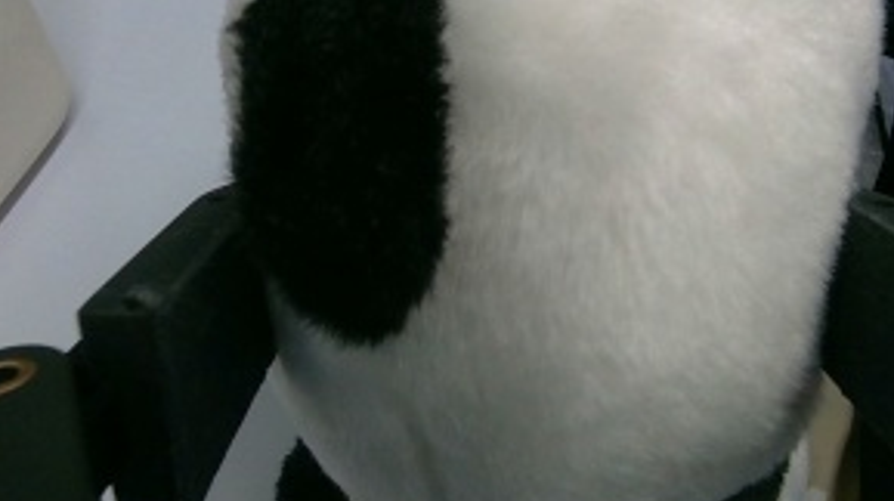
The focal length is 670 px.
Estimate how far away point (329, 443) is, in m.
0.086
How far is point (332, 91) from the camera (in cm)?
8.2
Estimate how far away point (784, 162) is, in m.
0.080
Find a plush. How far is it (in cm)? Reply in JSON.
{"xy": [598, 184], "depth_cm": 7.9}
